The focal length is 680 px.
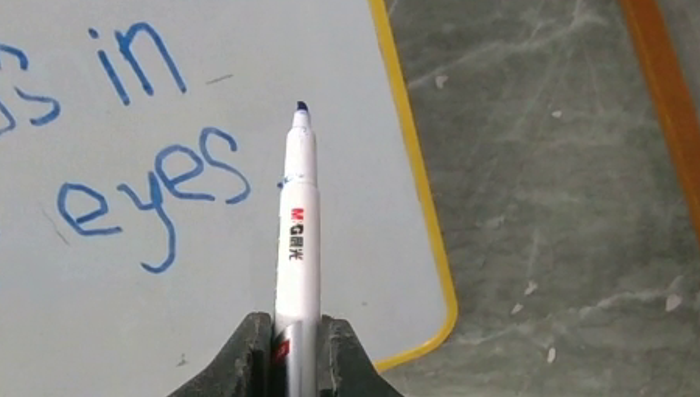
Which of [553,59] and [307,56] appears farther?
[553,59]

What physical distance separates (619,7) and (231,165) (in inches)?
12.27

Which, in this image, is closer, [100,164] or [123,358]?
[100,164]

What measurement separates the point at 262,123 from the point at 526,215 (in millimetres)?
195

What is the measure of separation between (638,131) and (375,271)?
0.686 feet

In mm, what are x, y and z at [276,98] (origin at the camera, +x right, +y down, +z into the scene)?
(-30, -40, 277)

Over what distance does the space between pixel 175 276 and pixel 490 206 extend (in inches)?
7.89

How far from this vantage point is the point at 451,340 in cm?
37.9

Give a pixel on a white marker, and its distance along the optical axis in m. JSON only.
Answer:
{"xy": [296, 220], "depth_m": 0.160}

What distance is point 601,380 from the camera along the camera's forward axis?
364 mm

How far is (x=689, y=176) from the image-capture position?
0.385m

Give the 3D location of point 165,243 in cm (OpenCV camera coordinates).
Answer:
(-8.1, 2.0, 29.2)

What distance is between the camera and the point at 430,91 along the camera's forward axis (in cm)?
44.8

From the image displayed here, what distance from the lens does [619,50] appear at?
0.449m

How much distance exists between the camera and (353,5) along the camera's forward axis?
268 millimetres

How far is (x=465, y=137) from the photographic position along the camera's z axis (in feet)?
1.418

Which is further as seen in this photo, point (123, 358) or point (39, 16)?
point (123, 358)

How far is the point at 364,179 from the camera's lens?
0.986 feet
